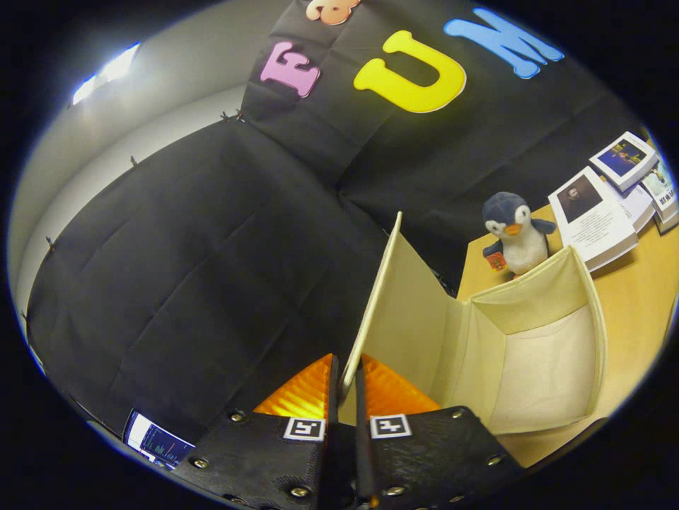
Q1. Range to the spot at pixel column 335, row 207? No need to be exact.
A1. 1025 mm

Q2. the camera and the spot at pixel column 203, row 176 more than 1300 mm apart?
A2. nope

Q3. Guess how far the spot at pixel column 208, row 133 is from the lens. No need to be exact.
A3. 950 mm

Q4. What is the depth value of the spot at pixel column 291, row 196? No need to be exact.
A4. 976 mm

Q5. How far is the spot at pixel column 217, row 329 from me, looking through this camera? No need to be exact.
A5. 675 mm

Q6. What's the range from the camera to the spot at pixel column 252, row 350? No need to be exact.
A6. 694 mm

